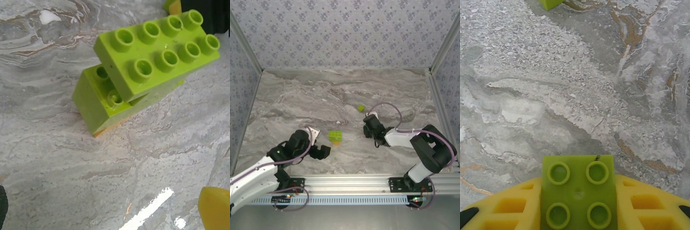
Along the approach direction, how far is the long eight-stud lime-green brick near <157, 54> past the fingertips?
Close to 30 millimeters.
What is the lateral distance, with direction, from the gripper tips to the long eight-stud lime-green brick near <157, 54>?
About 26 millimeters right.
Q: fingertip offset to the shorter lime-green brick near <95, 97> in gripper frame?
3 millimeters left, 36 millimeters up and 40 millimeters forward in the hand's frame.
